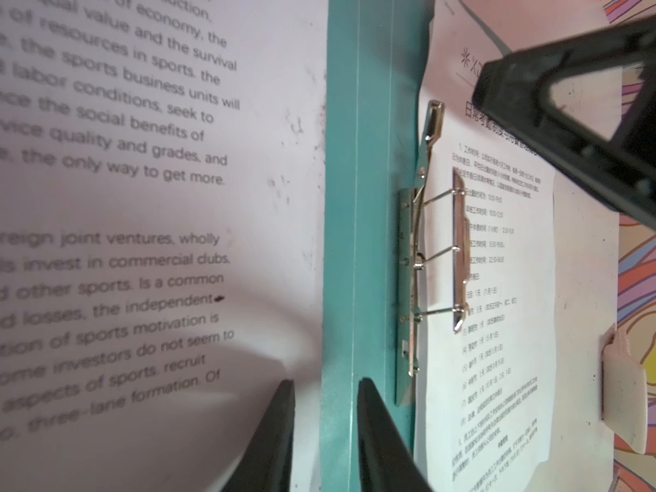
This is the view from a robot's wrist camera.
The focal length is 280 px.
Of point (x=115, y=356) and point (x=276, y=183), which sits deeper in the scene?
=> Point (x=276, y=183)
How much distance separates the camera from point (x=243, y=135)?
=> 3.4 in
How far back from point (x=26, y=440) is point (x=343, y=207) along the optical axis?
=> 2.1 in
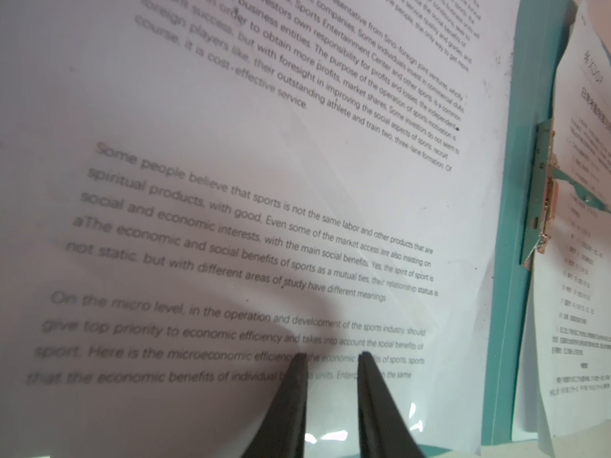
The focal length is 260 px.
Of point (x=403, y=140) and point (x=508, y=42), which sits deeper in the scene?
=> Point (x=508, y=42)
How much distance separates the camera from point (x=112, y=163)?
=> 3.1 in
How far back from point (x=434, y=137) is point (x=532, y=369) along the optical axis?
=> 1.5 in
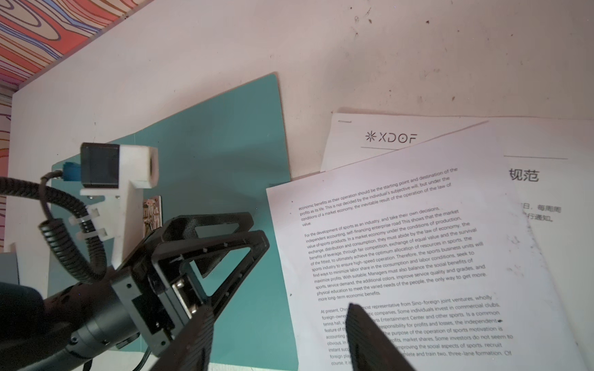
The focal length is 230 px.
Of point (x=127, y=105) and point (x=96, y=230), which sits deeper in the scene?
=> Point (x=127, y=105)
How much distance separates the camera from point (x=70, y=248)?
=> 4.7 in
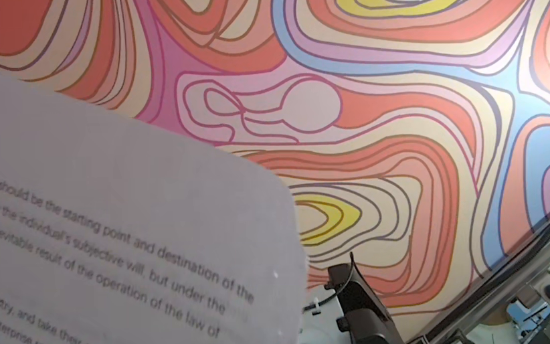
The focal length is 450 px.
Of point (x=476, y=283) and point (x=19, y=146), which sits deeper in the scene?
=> Point (x=476, y=283)
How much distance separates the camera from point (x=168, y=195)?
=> 3.8 in
